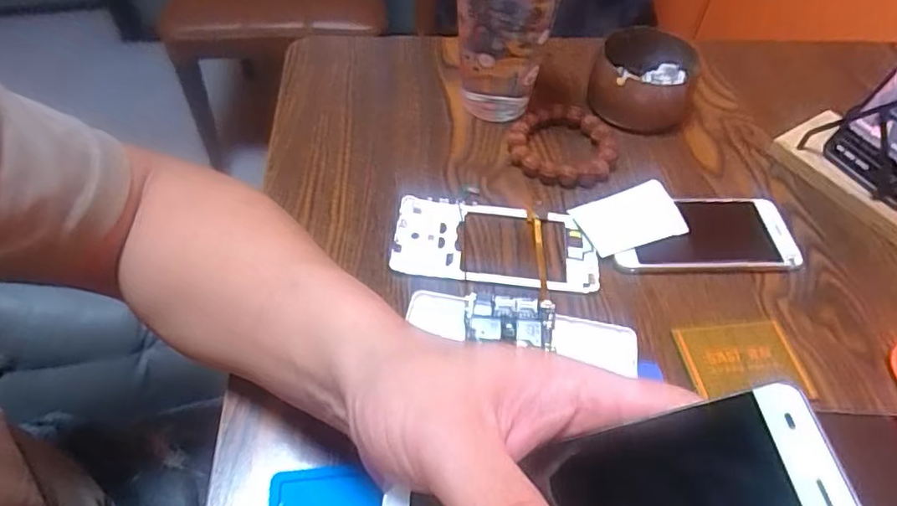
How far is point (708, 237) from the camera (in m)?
0.425
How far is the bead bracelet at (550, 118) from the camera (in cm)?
47.5
